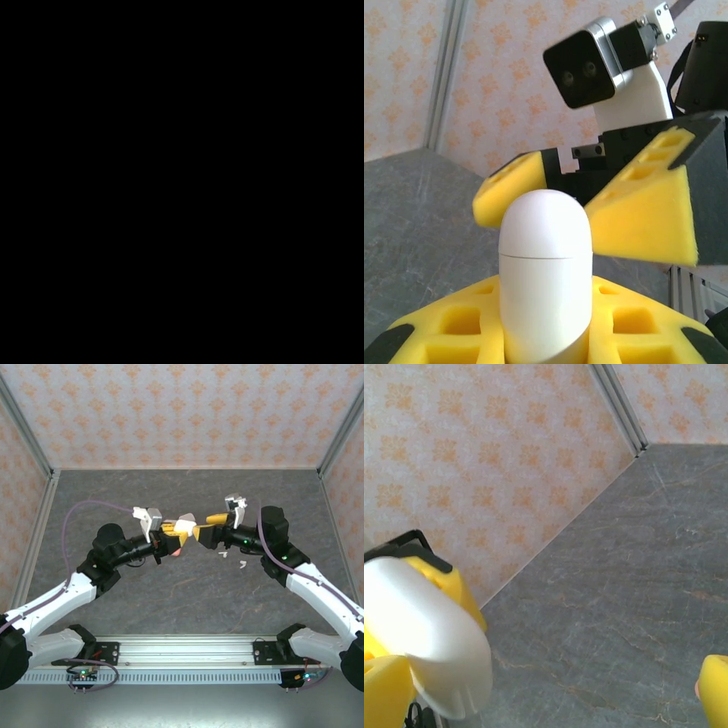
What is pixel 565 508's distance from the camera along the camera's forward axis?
841 mm

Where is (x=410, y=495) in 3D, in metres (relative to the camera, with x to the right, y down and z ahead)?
(-0.276, -0.104, 0.677)

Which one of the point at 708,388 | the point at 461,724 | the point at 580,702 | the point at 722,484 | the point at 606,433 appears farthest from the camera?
the point at 606,433

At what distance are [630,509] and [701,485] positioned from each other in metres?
0.137

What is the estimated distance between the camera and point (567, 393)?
2.499ft

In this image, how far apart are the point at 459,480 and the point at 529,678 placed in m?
0.433

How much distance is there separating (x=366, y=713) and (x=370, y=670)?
0.034 ft

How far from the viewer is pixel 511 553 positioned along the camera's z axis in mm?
808

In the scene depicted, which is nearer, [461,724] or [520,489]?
[461,724]

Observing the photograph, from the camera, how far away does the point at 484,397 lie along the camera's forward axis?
2.254 ft

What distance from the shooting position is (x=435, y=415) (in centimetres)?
65.7

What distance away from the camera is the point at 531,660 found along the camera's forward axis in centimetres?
51.8

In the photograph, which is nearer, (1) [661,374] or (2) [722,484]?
(2) [722,484]

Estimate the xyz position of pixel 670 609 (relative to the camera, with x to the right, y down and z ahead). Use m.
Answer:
(0.167, 0.085, 0.434)

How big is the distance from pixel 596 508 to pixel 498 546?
0.816 feet

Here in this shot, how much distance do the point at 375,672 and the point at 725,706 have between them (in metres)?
0.085

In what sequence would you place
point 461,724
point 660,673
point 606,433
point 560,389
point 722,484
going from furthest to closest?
point 606,433 → point 560,389 → point 722,484 → point 461,724 → point 660,673

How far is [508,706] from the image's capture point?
479 mm

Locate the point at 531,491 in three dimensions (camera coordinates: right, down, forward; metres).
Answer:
(-0.035, -0.130, 0.789)

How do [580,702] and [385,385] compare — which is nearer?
[580,702]

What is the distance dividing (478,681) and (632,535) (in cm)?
52.5

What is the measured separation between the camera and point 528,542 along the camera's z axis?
82.1 cm

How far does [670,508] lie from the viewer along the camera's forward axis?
583mm
